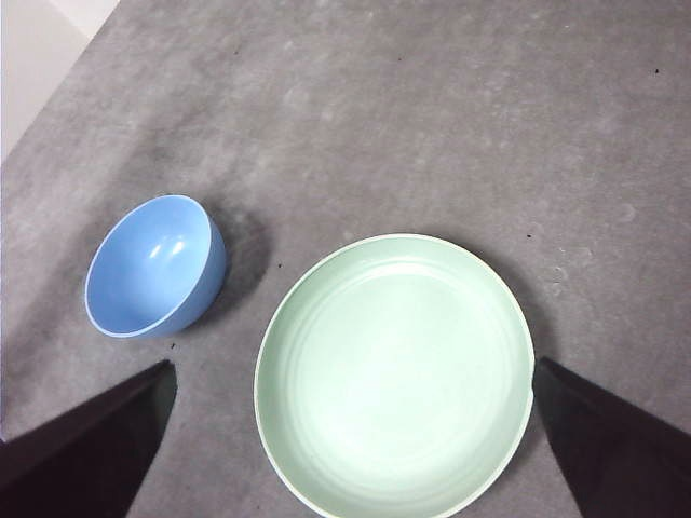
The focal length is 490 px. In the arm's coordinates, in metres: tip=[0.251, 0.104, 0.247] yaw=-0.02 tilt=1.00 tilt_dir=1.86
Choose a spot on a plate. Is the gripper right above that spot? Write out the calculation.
Plate: pixel (394, 372)
Going straight down, the gripper lands at: (509, 484)
Error right in the picture ~ -0.065 m
Error up in the picture ~ 0.073 m
Picture right, in the arm's axes = (cos(yaw), sin(yaw)) = (cos(-0.02), sin(-0.02)) = (1.000, -0.020)
Picture up, in the arm's axes = (-sin(yaw), cos(yaw)) = (0.020, 1.000)
Move = error right * picture right + error up * picture up = -0.065 * (1.000, -0.020) + 0.073 * (0.020, 1.000) = (-0.064, 0.074) m
New position = tip + move = (0.251, 0.104) + (-0.064, 0.074) = (0.187, 0.178) m
Length of the move = sqrt((-0.064)**2 + 0.074**2) = 0.098 m
Lined up (within 0.02 m)? 0.098 >= 0.02, so no
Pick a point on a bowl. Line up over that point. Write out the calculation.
Bowl: pixel (154, 266)
Going straight down, the gripper lands at: (509, 484)
Error right in the picture ~ -0.303 m
Error up in the picture ~ 0.205 m
Picture right, in the arm's axes = (cos(yaw), sin(yaw)) = (cos(-0.02), sin(-0.02)) = (1.000, -0.020)
Picture up, in the arm's axes = (-sin(yaw), cos(yaw)) = (0.020, 1.000)
Move = error right * picture right + error up * picture up = -0.303 * (1.000, -0.020) + 0.205 * (0.020, 1.000) = (-0.299, 0.211) m
New position = tip + move = (0.251, 0.104) + (-0.299, 0.211) = (-0.048, 0.315) m
Length of the move = sqrt((-0.299)**2 + 0.211**2) = 0.366 m
Lined up to begin with (within 0.02 m)? 0.366 >= 0.02, so no
